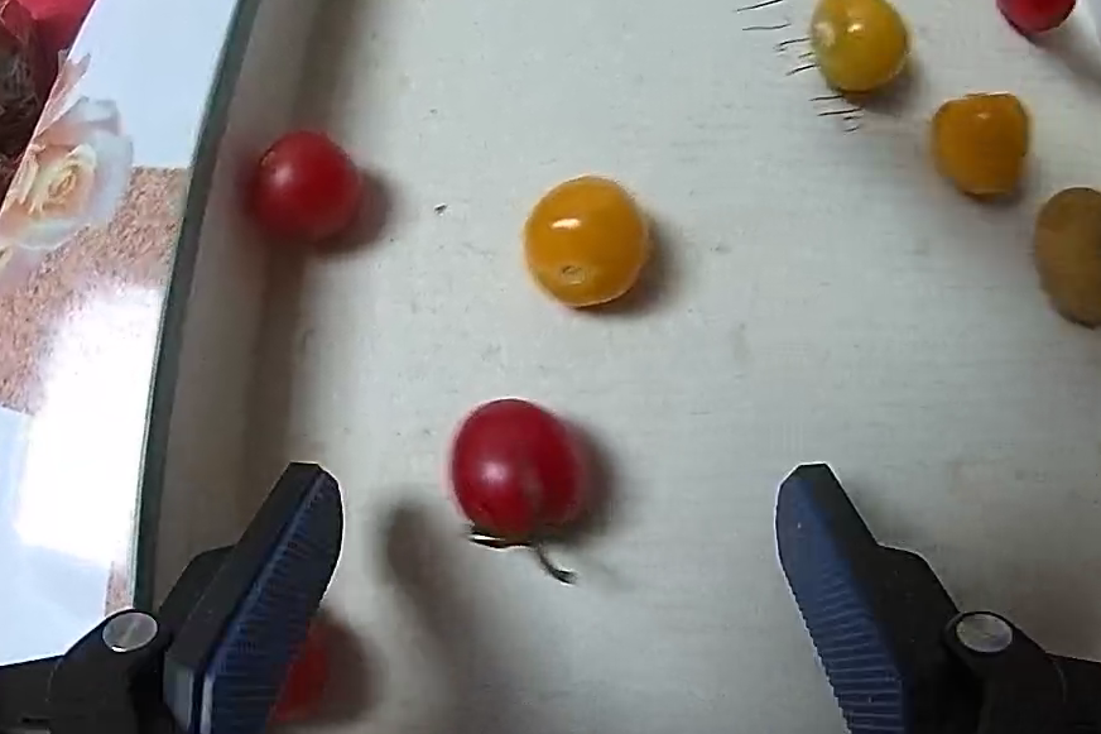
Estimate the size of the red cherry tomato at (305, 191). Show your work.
Actual size ≈ 2.1 cm
Edge pixels: (300, 238), (313, 132)
Apparent size = sqrt((313 - 300)^2 + (238 - 132)^2) = 107 px
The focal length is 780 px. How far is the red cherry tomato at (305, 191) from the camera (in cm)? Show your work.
Depth = focal length * actual size / apparent size = 780 * 2.1 / 107 = 15.3 cm
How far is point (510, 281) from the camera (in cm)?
14.9
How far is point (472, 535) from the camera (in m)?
0.121
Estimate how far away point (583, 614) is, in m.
0.126
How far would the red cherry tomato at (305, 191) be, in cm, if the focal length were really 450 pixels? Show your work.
Depth = focal length * actual size / apparent size = 450 * 2.1 / 107 = 8.8 cm
